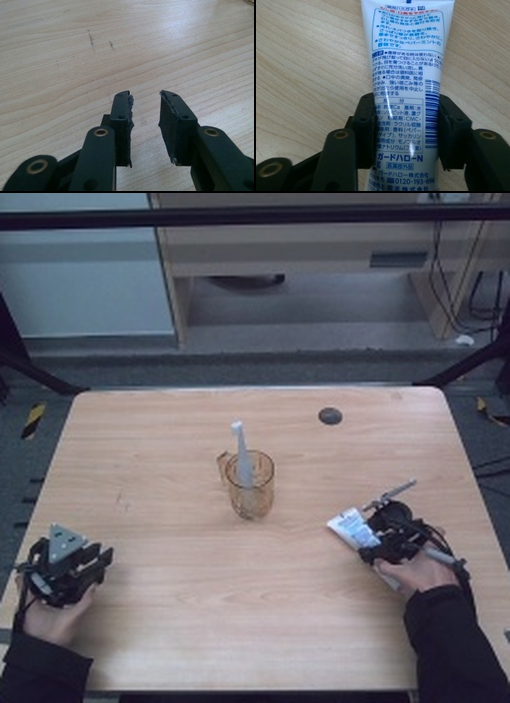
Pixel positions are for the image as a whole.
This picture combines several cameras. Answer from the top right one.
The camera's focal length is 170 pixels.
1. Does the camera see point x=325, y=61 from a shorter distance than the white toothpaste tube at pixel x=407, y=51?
No
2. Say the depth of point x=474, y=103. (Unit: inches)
Around 4.4 inches
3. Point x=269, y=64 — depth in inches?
Around 4.8 inches
